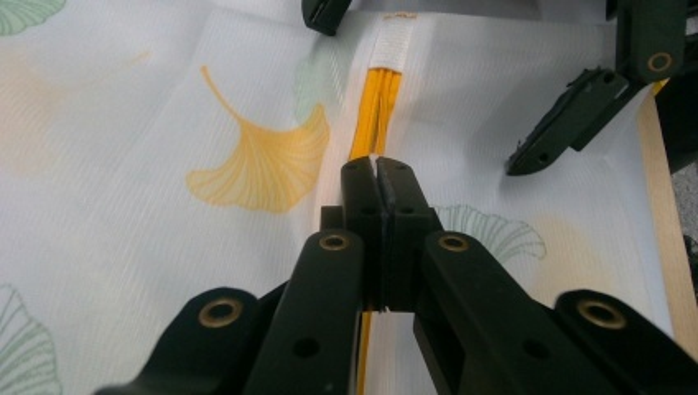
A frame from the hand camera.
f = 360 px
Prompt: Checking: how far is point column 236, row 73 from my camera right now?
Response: Its depth is about 0.132 m.

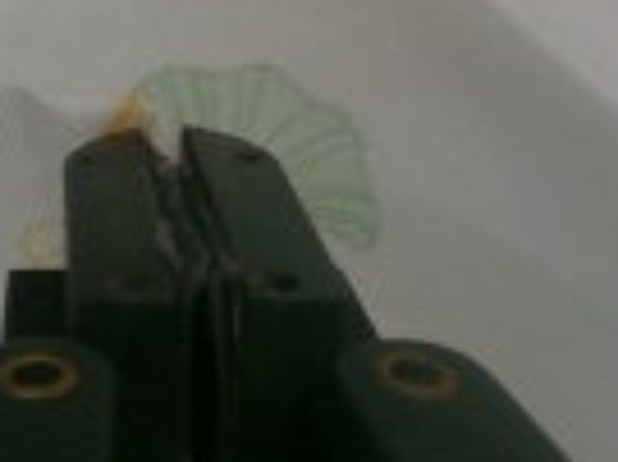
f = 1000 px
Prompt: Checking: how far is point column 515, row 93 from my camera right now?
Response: Its depth is about 0.193 m.

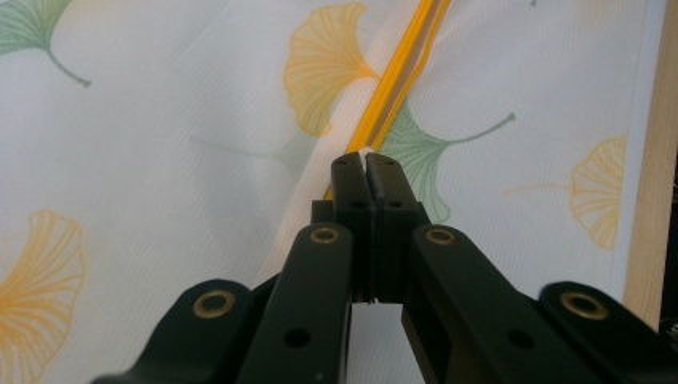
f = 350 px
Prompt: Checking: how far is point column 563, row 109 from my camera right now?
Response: Its depth is about 0.150 m.

